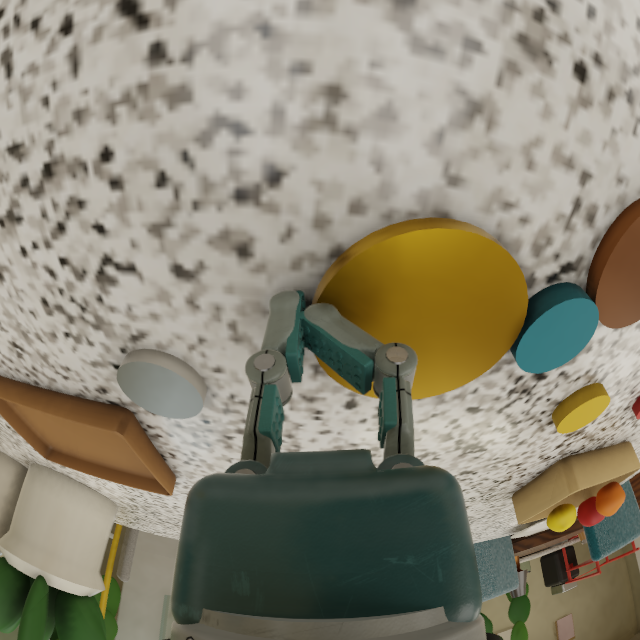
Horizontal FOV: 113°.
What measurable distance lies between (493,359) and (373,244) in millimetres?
86

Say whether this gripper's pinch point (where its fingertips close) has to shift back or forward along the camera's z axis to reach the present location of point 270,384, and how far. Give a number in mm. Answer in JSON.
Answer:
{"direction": "back", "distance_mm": 30}

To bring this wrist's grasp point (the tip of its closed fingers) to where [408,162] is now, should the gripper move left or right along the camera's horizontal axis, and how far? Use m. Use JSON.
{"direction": "right", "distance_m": 0.027}

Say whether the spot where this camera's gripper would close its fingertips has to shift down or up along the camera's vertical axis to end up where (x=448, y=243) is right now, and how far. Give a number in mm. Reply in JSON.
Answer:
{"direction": "up", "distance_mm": 27}

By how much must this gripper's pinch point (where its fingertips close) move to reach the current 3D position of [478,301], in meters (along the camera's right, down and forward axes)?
(0.061, -0.008, -0.005)

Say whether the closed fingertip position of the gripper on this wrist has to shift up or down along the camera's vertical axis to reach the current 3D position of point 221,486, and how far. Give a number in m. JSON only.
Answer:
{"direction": "down", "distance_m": 0.031}

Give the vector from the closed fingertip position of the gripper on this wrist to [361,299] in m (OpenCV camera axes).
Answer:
(0.014, -0.008, -0.004)

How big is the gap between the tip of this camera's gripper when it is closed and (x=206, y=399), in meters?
0.097

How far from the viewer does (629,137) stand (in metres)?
0.070

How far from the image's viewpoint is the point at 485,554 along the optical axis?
101.0 centimetres

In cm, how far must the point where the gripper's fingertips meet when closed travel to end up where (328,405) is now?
7.3

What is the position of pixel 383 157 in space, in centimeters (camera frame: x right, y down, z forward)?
(2.0, -5.0, 9.0)

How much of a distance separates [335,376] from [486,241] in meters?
0.086

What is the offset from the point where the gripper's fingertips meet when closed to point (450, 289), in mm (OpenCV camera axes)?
(47, -12, -8)

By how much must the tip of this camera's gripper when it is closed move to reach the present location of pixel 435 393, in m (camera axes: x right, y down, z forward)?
(0.058, 0.036, 0.034)

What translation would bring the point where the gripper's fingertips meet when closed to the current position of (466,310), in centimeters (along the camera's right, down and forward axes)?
(5.7, -0.5, -0.1)

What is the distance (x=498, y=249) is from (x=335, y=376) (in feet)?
0.287

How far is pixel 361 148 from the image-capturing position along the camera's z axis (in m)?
0.089

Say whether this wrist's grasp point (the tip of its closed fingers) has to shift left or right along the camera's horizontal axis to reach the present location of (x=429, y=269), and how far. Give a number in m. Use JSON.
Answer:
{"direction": "right", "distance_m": 0.037}

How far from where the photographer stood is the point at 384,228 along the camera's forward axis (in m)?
0.106
